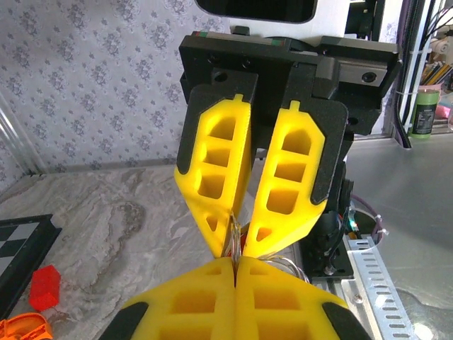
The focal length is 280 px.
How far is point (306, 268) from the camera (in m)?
0.415
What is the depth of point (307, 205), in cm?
10.2
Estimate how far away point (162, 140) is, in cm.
77.2
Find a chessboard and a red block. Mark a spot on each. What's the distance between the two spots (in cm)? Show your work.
Chessboard: pixel (27, 237), depth ≈ 49.8 cm
Red block: pixel (44, 292), depth ≈ 41.1 cm
Offset in the image plane ≈ 10.9 cm
Depth offset = 49.8 - 41.1 = 8.7 cm
Distance = sqrt(offset in the image plane^2 + depth offset^2) = sqrt(10.9^2 + 8.7^2) = 13.9 cm
